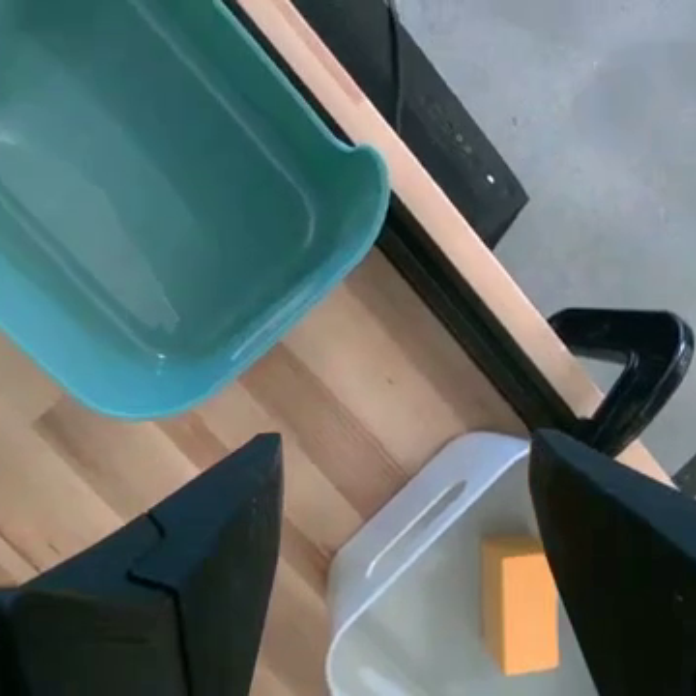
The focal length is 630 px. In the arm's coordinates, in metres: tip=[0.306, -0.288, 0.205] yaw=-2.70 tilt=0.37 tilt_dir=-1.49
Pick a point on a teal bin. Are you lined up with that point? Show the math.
Teal bin: at (111, 194)
Spot straight below the gripper: (316, 380)
Offset right in the picture: about -0.099 m
Offset up in the picture: about 0.090 m
Picture right, in the arm's axes = (cos(yaw), sin(yaw)) = (cos(-2.70), sin(-2.70)) = (-0.904, -0.427)
Picture up, in the arm's axes = (-sin(yaw), cos(yaw)) = (0.427, -0.904)
Move = offset right * picture right + offset up * picture up = -0.099 * (-0.904, -0.427) + 0.090 * (0.427, -0.904) = (0.128, -0.039) m
New position = tip + move = (0.306, -0.288) + (0.128, -0.039) = (0.434, -0.327) m
Length of the move = sqrt(0.128^2 + (-0.039)^2) = 0.134 m
Lined up (within 0.02 m)? 0.134 >= 0.02, so no
